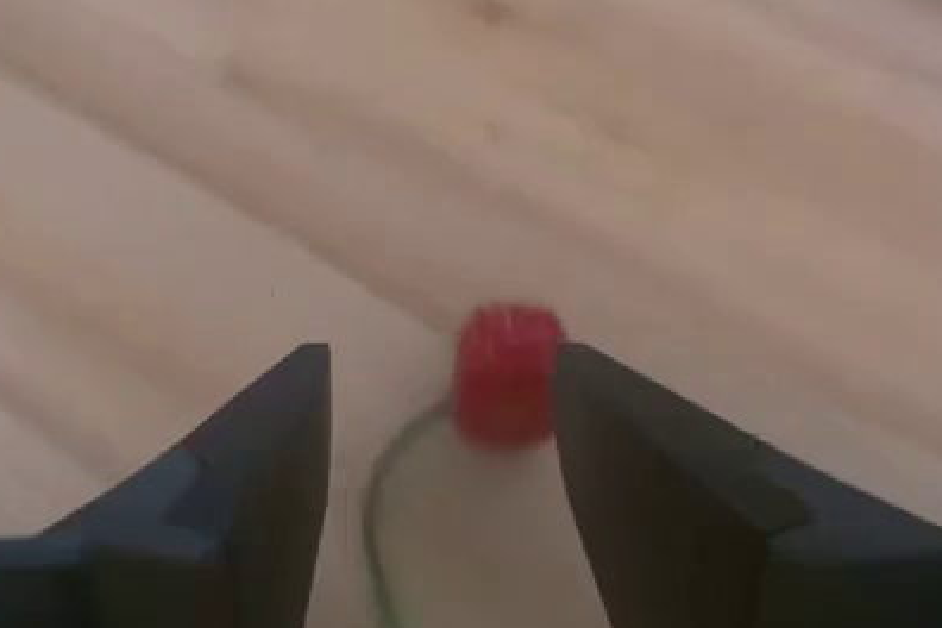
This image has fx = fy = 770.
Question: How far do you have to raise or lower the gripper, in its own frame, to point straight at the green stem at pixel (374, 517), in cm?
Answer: For the arm to point straight at the green stem at pixel (374, 517), its up/down shift in the tool frame is 3.7 cm down.

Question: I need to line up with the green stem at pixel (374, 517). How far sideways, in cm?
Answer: Maybe 1.1 cm left.

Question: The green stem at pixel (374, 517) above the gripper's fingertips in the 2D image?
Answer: No.

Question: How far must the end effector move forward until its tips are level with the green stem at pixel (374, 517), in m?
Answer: The green stem at pixel (374, 517) is 0.013 m ahead.

